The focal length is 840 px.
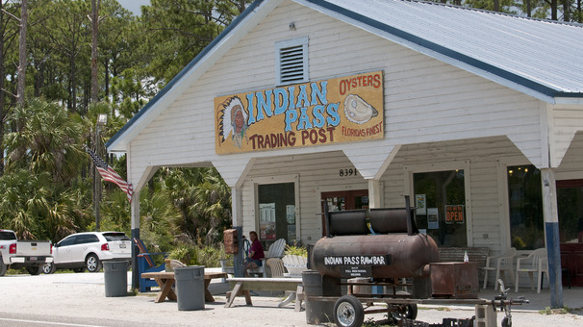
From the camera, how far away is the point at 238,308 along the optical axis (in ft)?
51.9

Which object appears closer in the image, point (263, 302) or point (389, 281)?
point (389, 281)

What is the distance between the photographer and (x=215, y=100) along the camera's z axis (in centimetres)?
1828

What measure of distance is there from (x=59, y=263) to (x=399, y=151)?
1509 centimetres

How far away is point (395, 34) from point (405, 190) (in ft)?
16.2

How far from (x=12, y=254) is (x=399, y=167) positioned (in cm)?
1533

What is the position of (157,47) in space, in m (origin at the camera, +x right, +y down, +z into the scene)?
(-6.02, -5.20, 37.35)

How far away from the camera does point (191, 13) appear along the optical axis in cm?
3784

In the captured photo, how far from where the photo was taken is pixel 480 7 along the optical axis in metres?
36.7

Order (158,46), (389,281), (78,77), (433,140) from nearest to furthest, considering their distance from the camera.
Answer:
(389,281)
(433,140)
(158,46)
(78,77)

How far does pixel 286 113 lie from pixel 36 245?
15.1 metres

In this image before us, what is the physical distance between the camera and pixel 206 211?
3162cm

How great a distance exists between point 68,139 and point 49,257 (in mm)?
7607

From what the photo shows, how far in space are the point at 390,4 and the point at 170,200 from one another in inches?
636

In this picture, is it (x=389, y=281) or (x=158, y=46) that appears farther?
(x=158, y=46)

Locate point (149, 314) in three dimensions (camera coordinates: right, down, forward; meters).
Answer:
(-2.57, 2.73, 15.09)

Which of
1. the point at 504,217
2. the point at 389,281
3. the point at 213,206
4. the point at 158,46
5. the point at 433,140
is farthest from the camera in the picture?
the point at 158,46

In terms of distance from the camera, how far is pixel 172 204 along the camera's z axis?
3260 cm

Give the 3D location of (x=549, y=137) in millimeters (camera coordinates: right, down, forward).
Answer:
(4128, -423, 13539)

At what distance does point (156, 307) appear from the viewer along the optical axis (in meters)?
16.3

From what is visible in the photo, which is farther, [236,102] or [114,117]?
[114,117]

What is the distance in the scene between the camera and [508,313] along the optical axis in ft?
36.3

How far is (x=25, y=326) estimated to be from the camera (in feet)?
43.4
